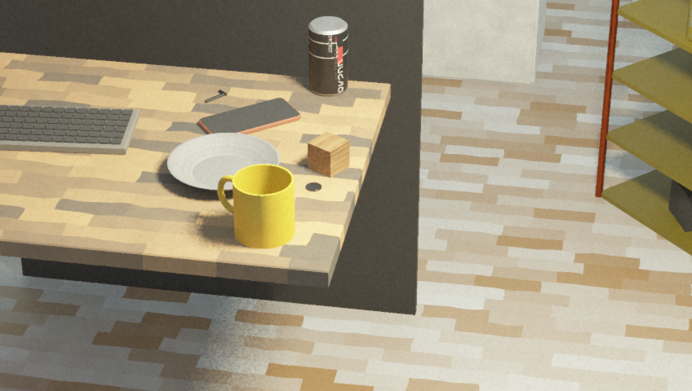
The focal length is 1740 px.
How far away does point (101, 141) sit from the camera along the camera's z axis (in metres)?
2.792

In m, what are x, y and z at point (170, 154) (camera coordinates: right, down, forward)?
(-0.277, -0.065, 2.741)

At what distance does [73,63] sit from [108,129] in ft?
0.937

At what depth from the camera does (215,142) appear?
9.152 ft

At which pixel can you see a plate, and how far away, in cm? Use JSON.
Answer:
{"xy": [218, 158], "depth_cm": 277.0}

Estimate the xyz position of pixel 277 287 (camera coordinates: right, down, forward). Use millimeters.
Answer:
(-144, 195, 3671)

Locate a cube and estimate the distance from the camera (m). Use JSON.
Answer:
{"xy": [328, 154], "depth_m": 2.706}

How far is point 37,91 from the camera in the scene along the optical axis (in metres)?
2.971

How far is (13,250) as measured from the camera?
2583 mm

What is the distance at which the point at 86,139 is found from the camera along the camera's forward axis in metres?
2.802

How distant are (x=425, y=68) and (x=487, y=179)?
0.542 meters

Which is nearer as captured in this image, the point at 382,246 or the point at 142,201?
the point at 142,201

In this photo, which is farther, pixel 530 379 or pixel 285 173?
pixel 530 379

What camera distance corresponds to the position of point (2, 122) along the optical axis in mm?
2845

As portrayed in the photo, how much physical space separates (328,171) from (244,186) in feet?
0.610

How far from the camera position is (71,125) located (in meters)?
2.837

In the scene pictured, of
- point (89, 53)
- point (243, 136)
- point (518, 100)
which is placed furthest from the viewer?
point (518, 100)

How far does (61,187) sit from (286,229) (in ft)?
1.274

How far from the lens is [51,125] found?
2835mm
